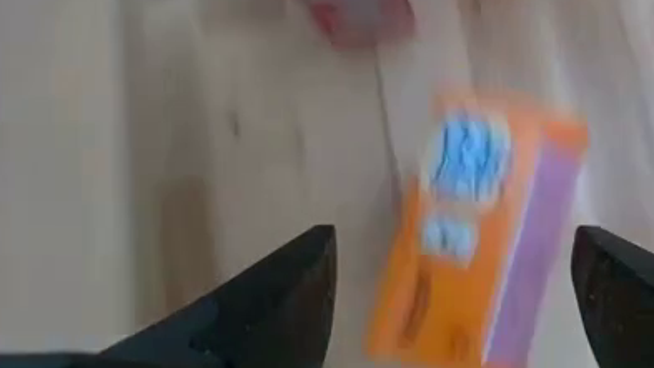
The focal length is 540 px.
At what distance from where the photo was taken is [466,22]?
256 mm

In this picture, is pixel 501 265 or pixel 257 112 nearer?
pixel 501 265

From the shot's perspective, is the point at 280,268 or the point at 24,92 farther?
the point at 24,92

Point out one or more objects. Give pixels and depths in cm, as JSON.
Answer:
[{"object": "orange box", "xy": [476, 242], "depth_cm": 11.7}]

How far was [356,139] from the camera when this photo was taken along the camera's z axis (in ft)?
0.851

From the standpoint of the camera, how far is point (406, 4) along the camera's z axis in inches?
9.59

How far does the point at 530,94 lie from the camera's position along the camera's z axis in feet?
0.801

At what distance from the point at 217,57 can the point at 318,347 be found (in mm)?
216

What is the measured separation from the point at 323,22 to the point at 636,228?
0.172 meters

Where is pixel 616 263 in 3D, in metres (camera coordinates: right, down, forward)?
(0.046, 0.013, 0.081)

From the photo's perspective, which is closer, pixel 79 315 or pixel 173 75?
pixel 79 315

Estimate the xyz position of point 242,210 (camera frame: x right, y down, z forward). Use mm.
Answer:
(-39, 12, 266)

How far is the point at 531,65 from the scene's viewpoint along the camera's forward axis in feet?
0.807

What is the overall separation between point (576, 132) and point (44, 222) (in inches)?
4.62

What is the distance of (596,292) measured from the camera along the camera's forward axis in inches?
3.49

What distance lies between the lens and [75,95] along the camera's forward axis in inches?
4.95

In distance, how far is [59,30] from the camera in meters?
0.129
